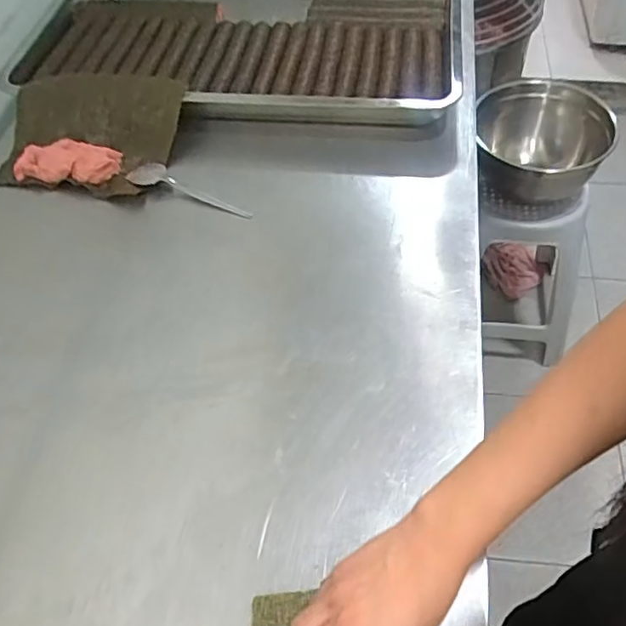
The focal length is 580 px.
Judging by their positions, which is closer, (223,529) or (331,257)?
(223,529)

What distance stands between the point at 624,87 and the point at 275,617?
2149mm

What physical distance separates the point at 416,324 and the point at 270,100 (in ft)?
1.130

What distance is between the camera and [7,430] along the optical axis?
1.771 ft

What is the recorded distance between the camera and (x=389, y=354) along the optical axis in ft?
1.826

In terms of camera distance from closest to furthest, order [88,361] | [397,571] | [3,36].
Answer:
[397,571] → [88,361] → [3,36]

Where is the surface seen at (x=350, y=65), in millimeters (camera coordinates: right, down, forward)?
(55, -343, 829)

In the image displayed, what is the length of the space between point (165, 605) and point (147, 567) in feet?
0.107

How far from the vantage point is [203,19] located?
91.4cm

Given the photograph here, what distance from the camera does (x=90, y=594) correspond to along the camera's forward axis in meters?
0.448

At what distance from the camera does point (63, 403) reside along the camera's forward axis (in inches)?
21.99

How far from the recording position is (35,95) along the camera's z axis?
77.0 centimetres

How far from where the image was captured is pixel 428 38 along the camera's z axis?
84.1 centimetres

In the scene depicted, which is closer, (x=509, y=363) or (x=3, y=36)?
(x=3, y=36)

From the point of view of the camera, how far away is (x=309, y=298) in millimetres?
611

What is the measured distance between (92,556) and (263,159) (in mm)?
487

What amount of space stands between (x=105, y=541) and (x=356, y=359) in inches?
10.38

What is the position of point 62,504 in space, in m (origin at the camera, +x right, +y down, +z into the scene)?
(-0.206, 0.159, 0.495)

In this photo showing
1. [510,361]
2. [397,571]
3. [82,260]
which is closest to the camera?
[397,571]

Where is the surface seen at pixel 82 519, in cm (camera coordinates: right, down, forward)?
(-18.7, 16.9, 48.7)

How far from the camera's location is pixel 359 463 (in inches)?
19.35

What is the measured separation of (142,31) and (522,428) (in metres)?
0.813

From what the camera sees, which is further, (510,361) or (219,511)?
(510,361)
